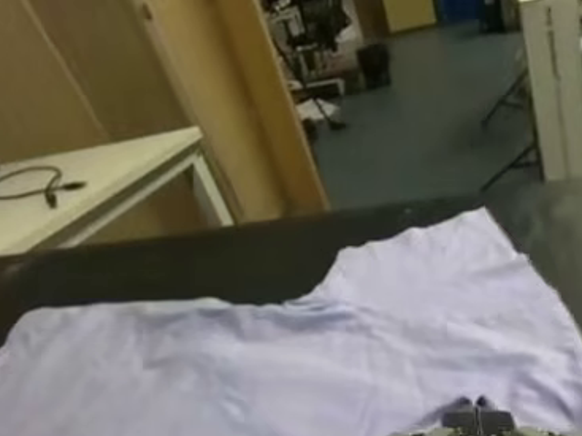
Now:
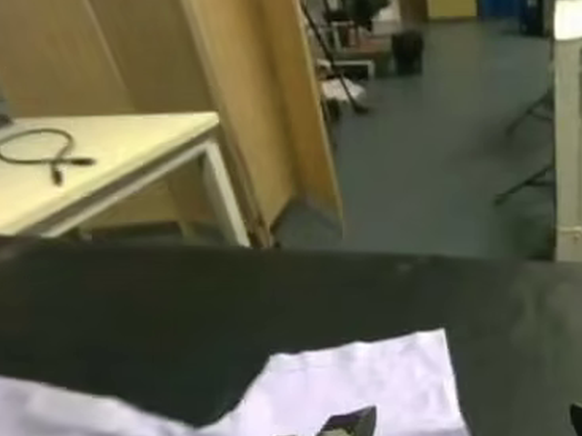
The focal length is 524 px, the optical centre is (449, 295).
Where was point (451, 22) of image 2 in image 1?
[412, 32]
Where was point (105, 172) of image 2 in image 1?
[101, 189]
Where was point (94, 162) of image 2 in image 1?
[87, 184]
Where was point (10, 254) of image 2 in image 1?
[20, 269]
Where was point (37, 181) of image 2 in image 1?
[33, 209]
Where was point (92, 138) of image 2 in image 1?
[80, 167]
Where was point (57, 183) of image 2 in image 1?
[53, 206]
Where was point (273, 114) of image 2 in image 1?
[252, 135]
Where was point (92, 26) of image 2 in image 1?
[63, 70]
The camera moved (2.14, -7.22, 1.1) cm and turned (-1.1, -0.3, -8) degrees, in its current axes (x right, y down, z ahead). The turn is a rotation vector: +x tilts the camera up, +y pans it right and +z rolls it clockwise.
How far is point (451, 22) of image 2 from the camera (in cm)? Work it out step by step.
Match in image 1: (412, 32)
Lens distortion: small
With the camera's turn undone = (412, 32) rotated by (1.1, 0.3, 8) degrees = (452, 17)
Shift in y = 17 - 22 = -5 px, too small to triangulate
Depth by eye ~ 633.1 cm
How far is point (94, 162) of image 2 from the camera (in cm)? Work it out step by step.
Match in image 1: (87, 184)
Lens distortion: small
With the camera's turn undone = (87, 184) rotated by (1.1, 0.3, 8) degrees = (109, 125)
Shift in y = 125 - 162 = -37 px
Pixels from centre = 125 - 295 = -170 px
Depth = (focal length * move down - pixels from centre * move ahead) / shift = (524 * (-7.22) - (-170) * 1.1) / (-37) = (-3783.28 - (-187)) / (-37) = -3596.28 / (-37) = 97.2 cm
